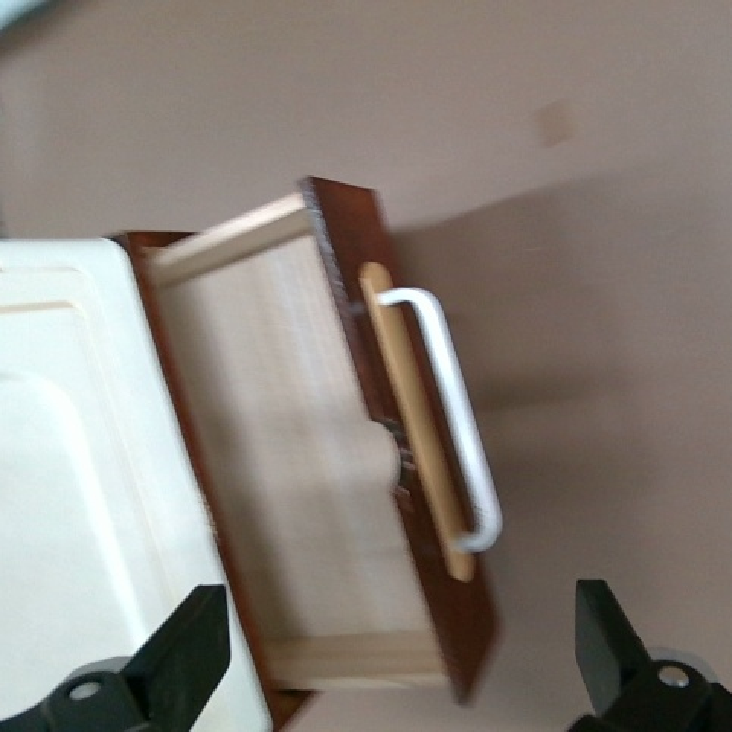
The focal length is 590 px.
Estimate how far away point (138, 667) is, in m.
0.11
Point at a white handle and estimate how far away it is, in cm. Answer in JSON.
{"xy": [426, 305], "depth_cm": 36.5}
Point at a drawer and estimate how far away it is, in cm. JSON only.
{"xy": [348, 504], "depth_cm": 43.5}
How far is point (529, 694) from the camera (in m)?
0.56
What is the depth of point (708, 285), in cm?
42.5
